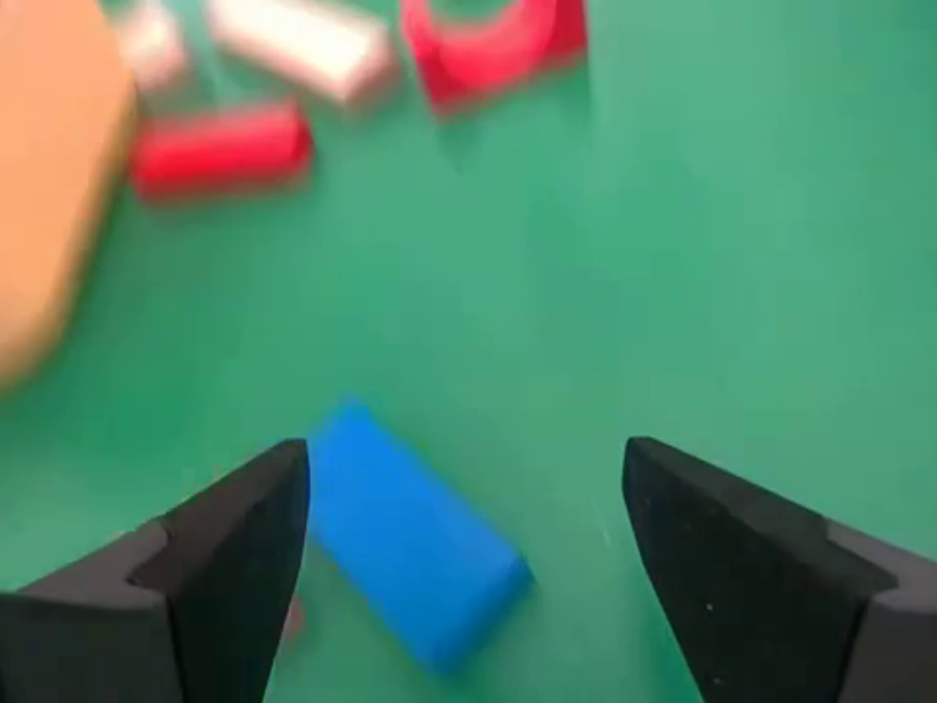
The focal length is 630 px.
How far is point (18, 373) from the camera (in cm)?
23.3
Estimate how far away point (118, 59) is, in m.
0.282
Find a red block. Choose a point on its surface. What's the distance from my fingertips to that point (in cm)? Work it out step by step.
Where the fingertips would meet: pixel (464, 463), depth ≈ 10.9 cm
Red block: pixel (233, 149), depth ≈ 23.8 cm
Ahead = object depth − fingertip depth = 23.8 − 10.9 = 12.9 cm
Right of the fingertips ≈ -7.5 cm
Down from the fingertips ≈ -9.7 cm
Total distance = √(ahead² + right² + down²) = √(12.9² + (-7.5)² + (-9.7)²) = 17.8 cm
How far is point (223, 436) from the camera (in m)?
0.188
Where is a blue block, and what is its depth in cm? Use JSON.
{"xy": [432, 565], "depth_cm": 14.2}
